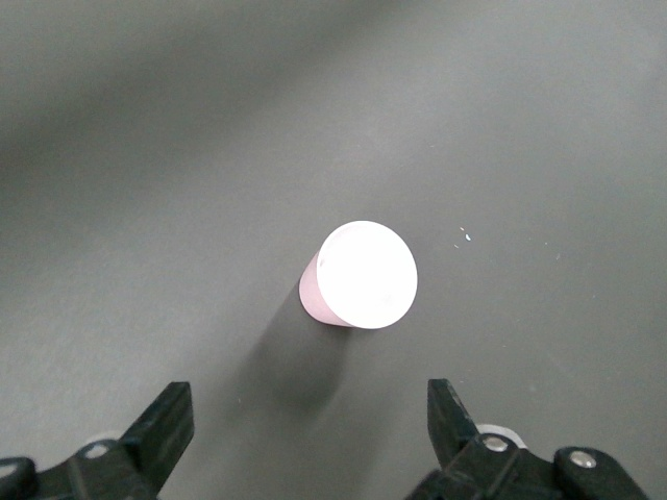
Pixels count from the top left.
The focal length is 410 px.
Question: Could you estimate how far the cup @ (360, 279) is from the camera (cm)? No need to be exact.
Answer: About 28 cm.

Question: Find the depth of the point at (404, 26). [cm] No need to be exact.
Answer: Depth: 46 cm.

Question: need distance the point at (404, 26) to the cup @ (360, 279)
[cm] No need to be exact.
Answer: Looks like 34 cm.

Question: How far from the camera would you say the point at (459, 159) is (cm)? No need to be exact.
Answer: It's about 44 cm away.

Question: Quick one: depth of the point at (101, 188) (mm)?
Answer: Estimated at 305 mm.

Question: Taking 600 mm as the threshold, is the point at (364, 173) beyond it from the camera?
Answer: no

